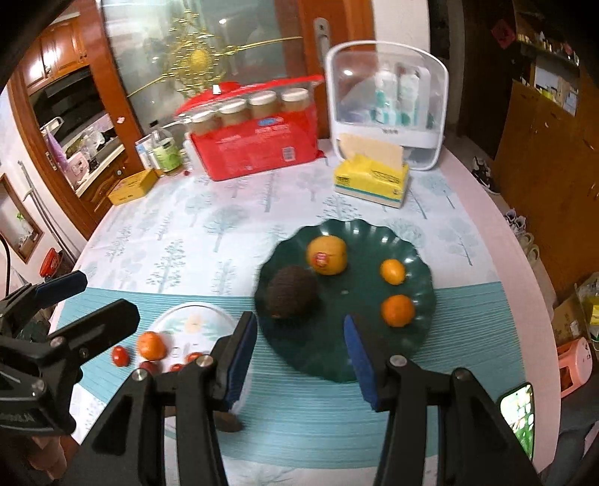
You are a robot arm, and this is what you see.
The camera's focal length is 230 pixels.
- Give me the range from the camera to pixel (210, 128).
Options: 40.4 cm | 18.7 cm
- 40.4 cm
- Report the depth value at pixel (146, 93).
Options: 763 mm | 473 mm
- 473 mm
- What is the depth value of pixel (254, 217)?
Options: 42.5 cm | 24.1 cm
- 42.5 cm
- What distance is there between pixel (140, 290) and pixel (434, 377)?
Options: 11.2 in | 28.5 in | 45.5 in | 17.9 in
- 17.9 in
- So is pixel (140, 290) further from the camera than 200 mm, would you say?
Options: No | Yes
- Yes
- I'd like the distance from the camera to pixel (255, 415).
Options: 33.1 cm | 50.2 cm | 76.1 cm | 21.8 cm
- 21.8 cm
